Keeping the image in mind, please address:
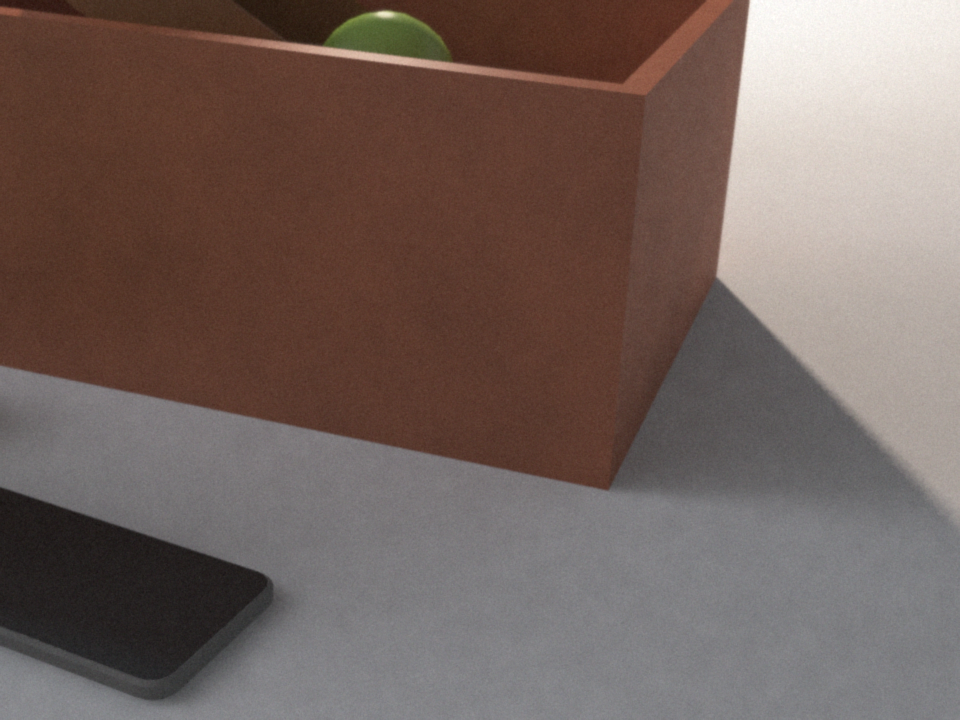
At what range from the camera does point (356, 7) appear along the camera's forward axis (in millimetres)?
774

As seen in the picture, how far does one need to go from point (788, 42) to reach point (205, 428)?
3.038 ft

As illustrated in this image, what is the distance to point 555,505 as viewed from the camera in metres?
0.581

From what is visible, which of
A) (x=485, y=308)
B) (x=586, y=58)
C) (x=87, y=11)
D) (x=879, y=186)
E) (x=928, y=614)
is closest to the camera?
(x=928, y=614)

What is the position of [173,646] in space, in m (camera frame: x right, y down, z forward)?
(-0.103, 0.096, 0.473)

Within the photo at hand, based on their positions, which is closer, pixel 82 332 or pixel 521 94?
pixel 521 94

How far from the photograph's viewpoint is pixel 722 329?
74.9 cm

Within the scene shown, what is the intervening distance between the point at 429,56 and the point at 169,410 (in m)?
0.205

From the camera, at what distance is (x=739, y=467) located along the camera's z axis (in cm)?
61.6

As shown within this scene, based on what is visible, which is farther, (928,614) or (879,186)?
(879,186)

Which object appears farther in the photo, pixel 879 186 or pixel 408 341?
pixel 879 186

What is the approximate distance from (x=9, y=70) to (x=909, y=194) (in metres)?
0.616

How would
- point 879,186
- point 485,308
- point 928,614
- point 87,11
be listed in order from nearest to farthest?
point 928,614, point 485,308, point 87,11, point 879,186

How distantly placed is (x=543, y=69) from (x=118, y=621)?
42.6 centimetres

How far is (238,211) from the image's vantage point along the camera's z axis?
1.957 ft

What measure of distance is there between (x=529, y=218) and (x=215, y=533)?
0.175 m

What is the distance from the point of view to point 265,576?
0.513 m

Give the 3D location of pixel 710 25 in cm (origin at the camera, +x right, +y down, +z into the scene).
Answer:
(10.4, -15.1, 63.4)

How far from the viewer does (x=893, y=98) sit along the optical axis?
1.199 metres

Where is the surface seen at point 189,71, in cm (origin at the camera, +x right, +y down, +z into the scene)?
(-11.9, -11.8, 57.7)

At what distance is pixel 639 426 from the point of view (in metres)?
0.642

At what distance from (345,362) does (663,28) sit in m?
0.280

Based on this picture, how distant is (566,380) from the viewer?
1.897 ft
